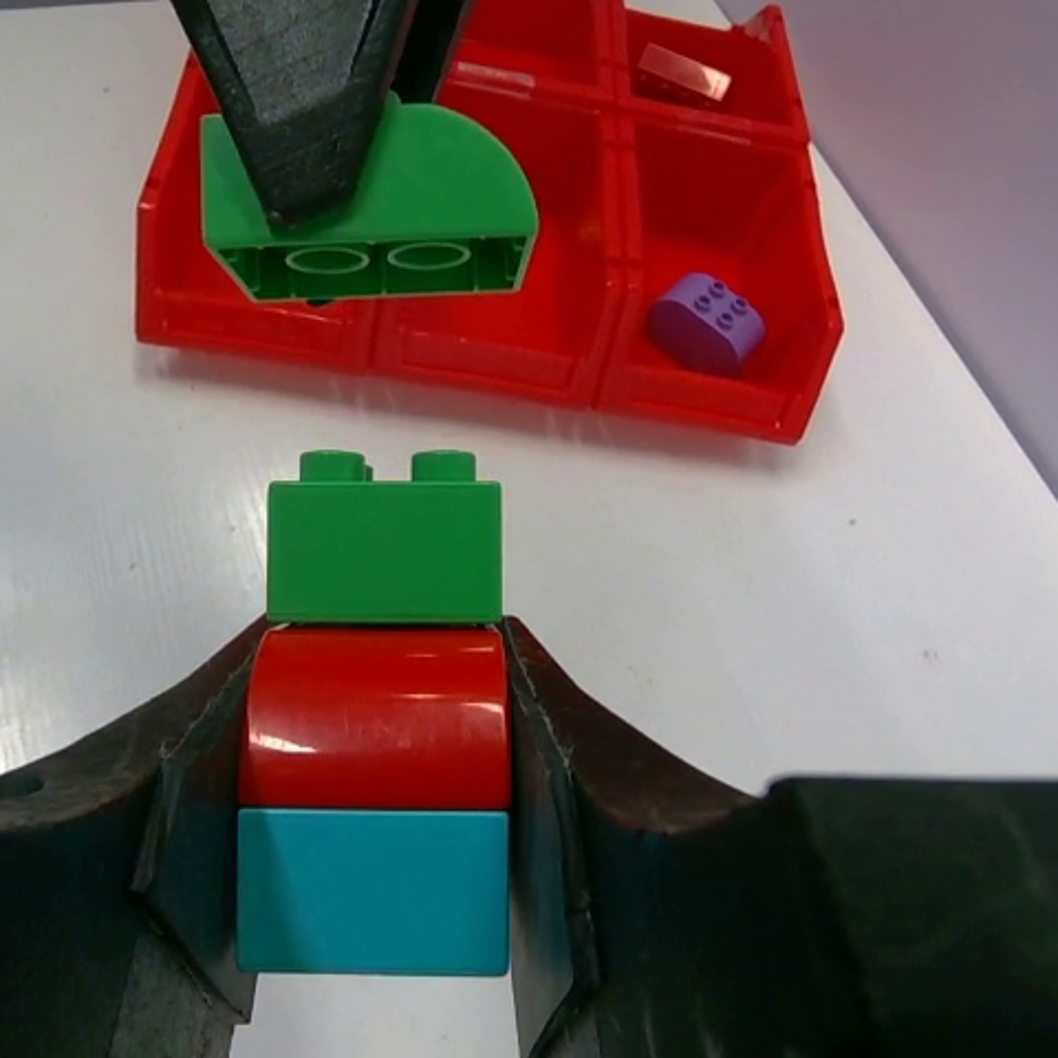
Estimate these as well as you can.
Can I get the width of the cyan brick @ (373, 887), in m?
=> 0.018m
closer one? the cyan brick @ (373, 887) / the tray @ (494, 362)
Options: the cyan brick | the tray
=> the cyan brick
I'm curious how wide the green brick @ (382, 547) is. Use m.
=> 0.019m
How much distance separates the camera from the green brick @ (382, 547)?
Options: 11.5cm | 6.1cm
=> 11.5cm
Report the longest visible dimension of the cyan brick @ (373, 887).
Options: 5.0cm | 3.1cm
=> 3.1cm
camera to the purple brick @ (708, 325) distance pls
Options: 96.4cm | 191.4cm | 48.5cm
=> 48.5cm
